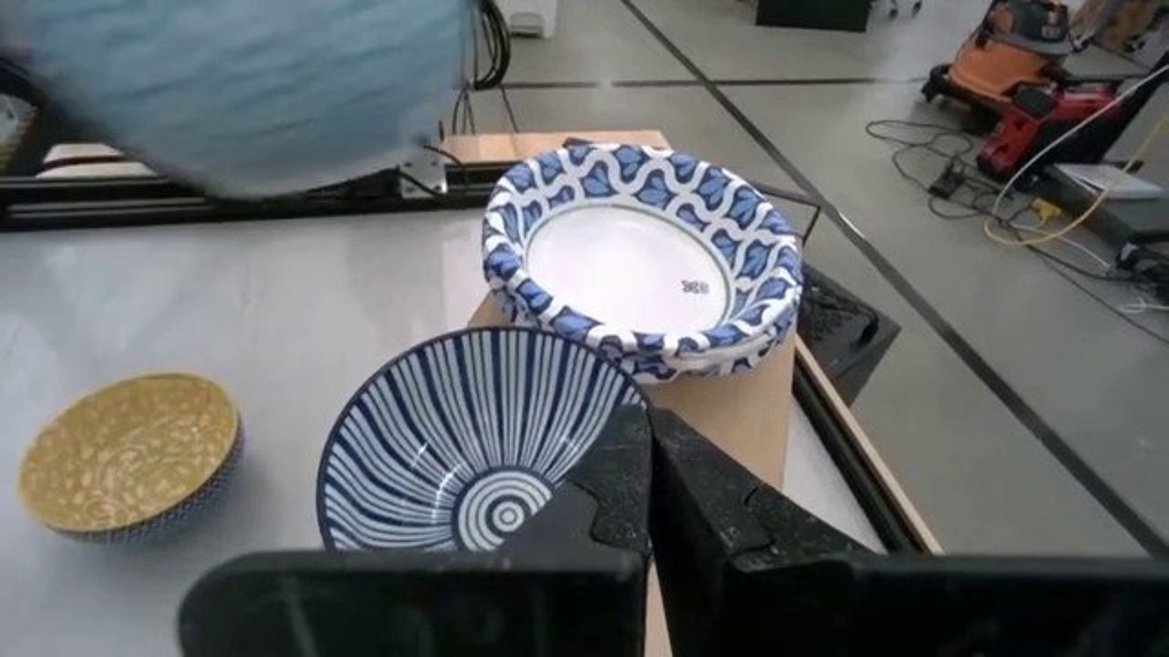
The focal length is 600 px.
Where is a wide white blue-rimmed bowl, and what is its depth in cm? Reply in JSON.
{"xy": [660, 183], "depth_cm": 40.6}
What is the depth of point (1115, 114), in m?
2.694
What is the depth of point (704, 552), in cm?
6.8
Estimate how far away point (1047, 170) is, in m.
2.836
